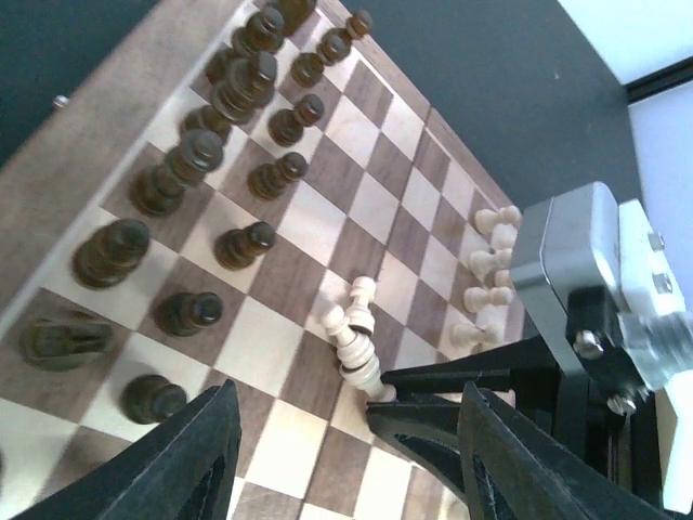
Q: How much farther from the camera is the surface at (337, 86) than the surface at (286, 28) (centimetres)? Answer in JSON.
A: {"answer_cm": 4.3}
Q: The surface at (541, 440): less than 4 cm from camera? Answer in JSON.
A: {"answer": false}
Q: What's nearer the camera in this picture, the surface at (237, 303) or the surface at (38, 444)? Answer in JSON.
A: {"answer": "surface at (38, 444)"}
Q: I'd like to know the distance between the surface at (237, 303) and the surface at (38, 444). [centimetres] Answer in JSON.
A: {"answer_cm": 7.3}
